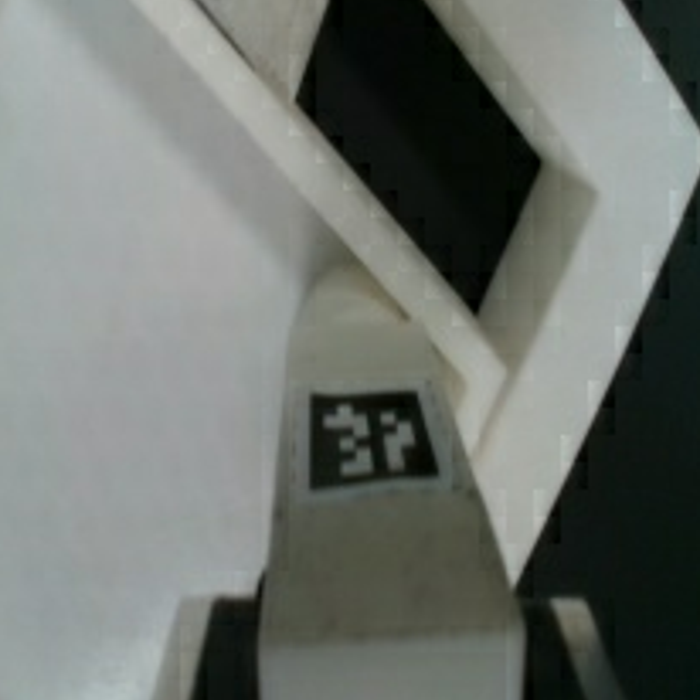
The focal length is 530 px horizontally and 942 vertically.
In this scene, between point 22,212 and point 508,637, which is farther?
point 22,212

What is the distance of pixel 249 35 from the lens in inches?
4.34

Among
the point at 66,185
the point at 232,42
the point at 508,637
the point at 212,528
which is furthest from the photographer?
the point at 212,528

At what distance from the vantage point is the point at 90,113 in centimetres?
13.3

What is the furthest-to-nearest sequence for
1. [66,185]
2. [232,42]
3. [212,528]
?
[212,528] > [66,185] > [232,42]

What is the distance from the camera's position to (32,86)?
0.427 ft

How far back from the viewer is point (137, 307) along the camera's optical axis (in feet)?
0.467

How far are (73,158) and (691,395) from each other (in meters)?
0.181

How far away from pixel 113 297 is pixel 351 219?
0.220 ft

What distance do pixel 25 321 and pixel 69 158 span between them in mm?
28

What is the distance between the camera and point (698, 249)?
0.520ft

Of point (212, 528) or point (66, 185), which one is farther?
point (212, 528)

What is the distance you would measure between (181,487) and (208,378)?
0.066 feet

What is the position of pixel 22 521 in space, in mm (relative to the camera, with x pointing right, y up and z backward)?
(-91, -27, -150)

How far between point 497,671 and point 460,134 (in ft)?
0.331

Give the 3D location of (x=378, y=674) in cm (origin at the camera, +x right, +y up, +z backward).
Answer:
(0.3, -2.0, -6.0)

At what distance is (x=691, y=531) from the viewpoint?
0.175 metres

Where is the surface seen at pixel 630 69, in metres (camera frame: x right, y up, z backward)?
(0.061, 0.034, -0.118)

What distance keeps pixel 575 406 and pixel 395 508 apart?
0.075 metres

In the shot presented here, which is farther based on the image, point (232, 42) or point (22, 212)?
point (22, 212)

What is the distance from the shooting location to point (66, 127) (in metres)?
0.133

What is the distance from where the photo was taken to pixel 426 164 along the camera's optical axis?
146 mm

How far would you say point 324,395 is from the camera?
9.2cm
